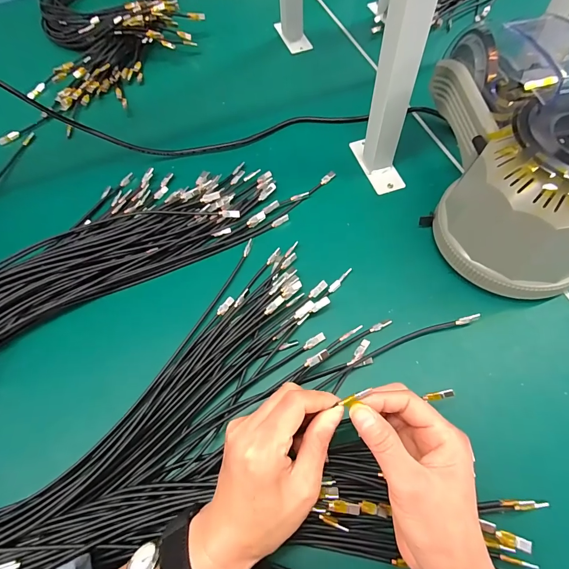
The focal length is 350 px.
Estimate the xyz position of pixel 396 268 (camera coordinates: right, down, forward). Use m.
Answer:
(0.127, -0.018, 0.389)

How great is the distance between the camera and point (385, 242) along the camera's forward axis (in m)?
0.408

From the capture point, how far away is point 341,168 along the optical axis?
1.532ft

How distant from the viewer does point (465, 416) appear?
313mm

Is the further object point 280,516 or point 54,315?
point 54,315

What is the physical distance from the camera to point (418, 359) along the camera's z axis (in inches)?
13.43

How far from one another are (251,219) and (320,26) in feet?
1.438

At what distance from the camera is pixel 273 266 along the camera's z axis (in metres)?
0.400

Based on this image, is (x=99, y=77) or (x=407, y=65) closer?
(x=407, y=65)

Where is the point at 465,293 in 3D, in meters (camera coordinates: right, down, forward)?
(0.193, 0.010, 0.364)

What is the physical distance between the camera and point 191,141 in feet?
1.850

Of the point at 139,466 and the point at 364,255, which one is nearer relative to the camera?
the point at 139,466

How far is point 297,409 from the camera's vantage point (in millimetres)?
217

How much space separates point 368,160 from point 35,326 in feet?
1.459

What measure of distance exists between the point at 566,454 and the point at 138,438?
1.255 feet

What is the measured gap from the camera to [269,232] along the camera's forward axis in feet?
1.407

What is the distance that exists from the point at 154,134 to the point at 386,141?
0.363 meters

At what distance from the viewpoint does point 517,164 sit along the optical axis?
29.1cm

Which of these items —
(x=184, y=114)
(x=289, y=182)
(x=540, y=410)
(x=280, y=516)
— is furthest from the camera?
(x=184, y=114)

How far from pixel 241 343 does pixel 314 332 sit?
7.7cm

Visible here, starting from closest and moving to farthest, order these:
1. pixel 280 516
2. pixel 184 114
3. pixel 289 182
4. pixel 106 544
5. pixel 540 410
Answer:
pixel 280 516 < pixel 106 544 < pixel 540 410 < pixel 289 182 < pixel 184 114

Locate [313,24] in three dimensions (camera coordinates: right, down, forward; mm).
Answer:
(54, -466, 626)

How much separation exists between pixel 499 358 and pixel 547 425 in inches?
2.63
